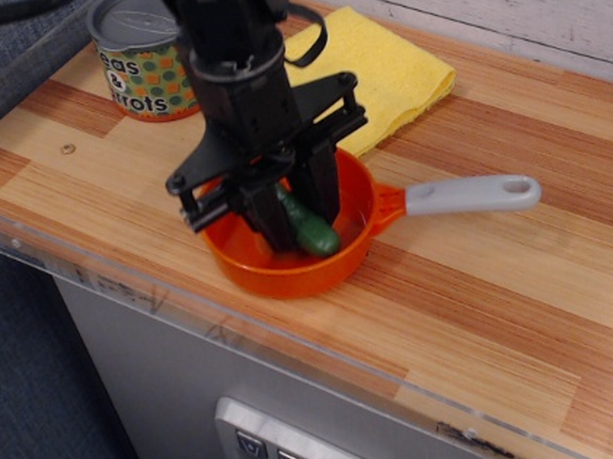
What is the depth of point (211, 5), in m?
0.344
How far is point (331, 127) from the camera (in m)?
0.424
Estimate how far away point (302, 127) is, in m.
0.401
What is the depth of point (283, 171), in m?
0.416
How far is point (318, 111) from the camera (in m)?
0.405
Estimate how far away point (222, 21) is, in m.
0.349
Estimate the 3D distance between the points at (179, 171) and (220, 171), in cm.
1.9
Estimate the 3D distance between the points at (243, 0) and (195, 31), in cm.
2.6
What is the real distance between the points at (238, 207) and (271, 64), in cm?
7.9
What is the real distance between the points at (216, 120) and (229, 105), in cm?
3.2
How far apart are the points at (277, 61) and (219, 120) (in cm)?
5.2
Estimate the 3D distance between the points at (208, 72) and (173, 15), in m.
0.026
